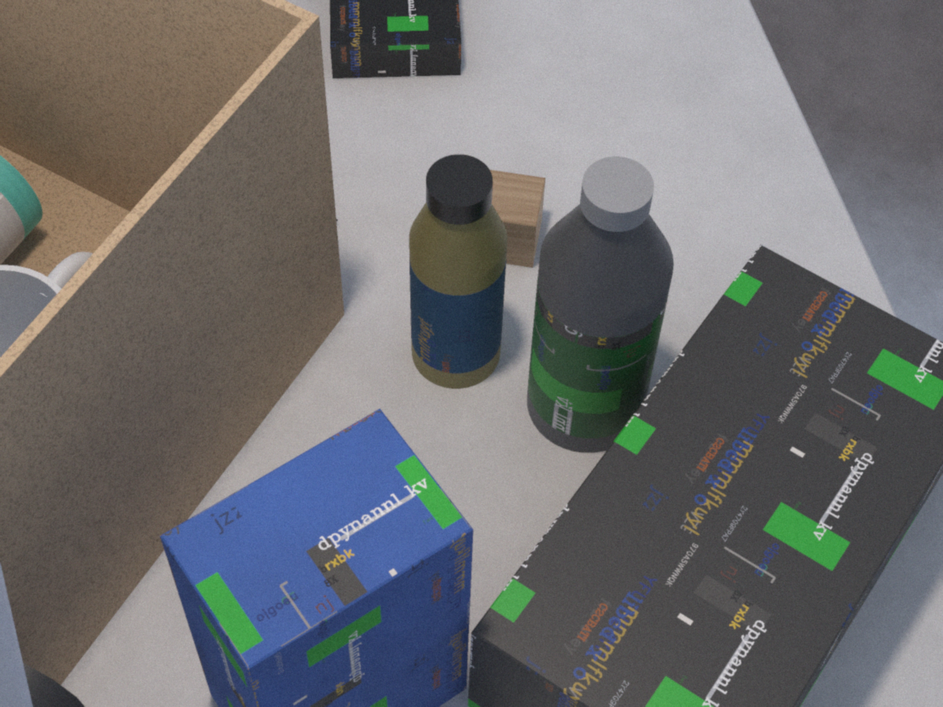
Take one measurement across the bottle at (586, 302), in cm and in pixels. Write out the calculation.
Real span ~ 5.8 cm
Edges: (536, 294), (663, 315)
Span in the image = sqrt((663 - 536)**2 + (315 - 294)**2) = 129 px
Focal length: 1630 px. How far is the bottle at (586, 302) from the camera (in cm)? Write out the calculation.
Distance = focal length * real span / span in the image = 1630 * 5.8 / 129 = 73.3 cm
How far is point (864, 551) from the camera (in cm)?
69.0
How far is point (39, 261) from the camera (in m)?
0.87
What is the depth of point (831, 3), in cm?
209.5
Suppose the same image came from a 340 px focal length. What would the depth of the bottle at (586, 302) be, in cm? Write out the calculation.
Distance = focal length * real span / span in the image = 340 * 5.8 / 129 = 15.3 cm
